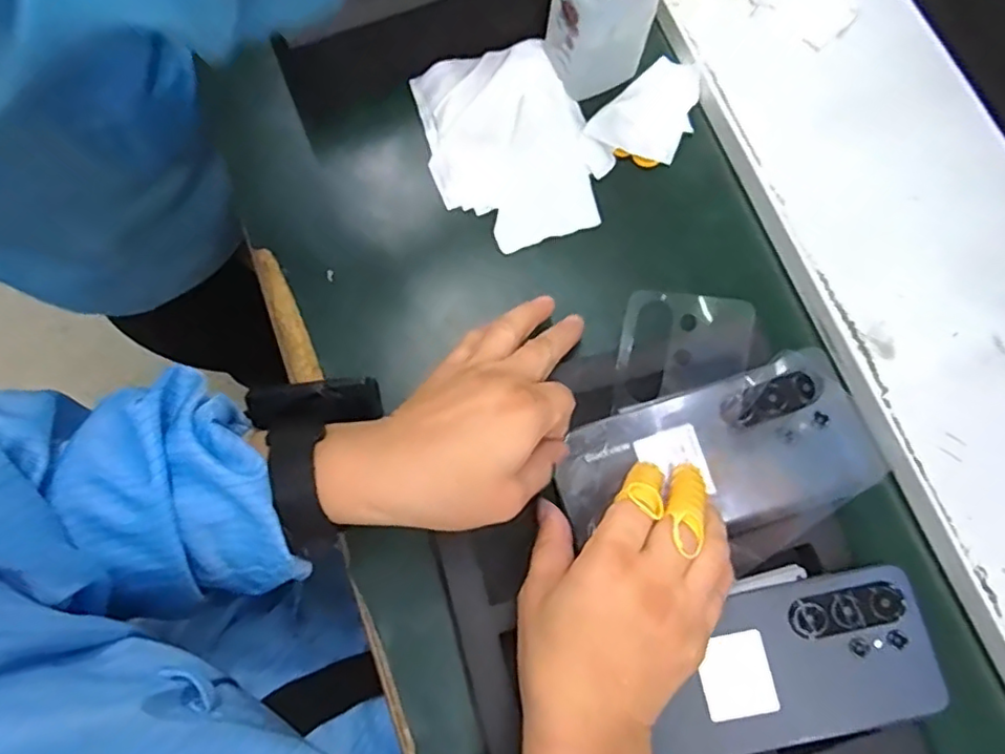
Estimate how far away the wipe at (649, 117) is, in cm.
45.1
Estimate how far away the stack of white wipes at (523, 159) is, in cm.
44.4
